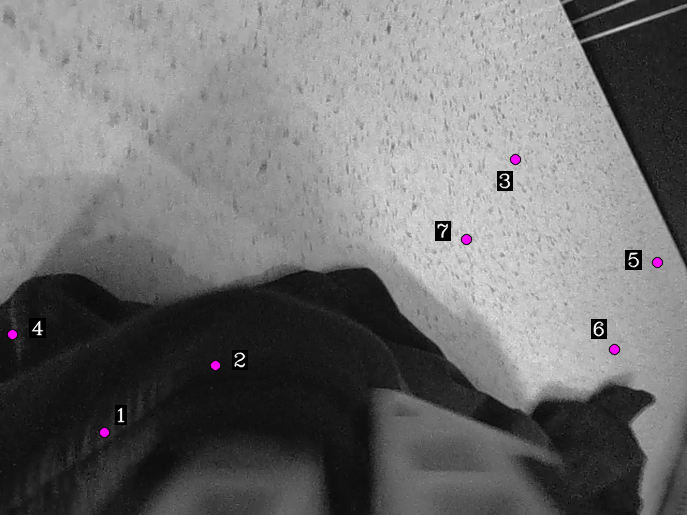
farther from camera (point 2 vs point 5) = Point 5.
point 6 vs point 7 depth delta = 6 inches.
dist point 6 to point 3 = 10 inches.
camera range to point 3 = 12 inches.
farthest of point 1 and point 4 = Point 4.
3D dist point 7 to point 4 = 9 inches.
